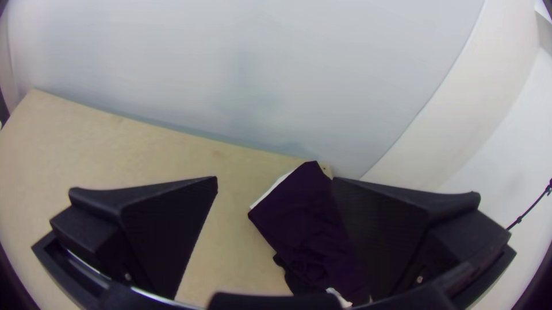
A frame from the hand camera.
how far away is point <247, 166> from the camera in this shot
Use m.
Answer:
0.464
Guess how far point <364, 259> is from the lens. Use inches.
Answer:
2.6
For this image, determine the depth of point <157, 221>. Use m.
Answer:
0.054
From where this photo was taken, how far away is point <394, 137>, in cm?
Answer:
63.3
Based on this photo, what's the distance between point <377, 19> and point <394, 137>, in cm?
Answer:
44.5
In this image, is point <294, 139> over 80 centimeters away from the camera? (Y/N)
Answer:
N
